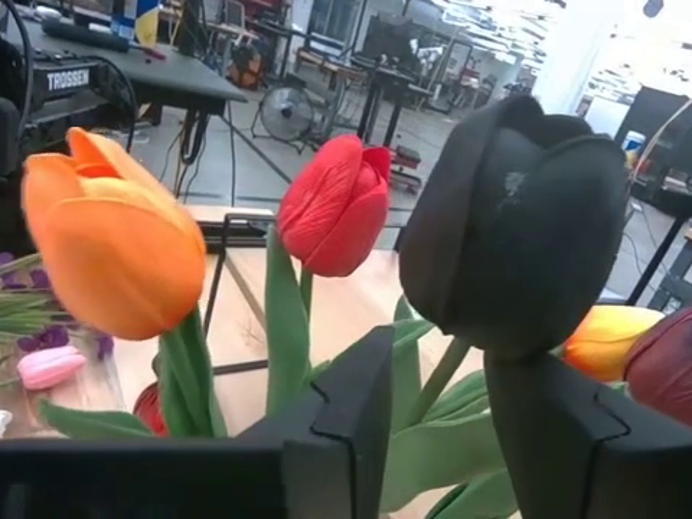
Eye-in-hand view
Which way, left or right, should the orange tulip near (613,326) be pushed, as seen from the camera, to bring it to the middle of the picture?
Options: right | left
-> left
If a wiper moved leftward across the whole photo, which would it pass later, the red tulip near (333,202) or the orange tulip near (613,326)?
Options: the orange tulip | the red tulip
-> the red tulip
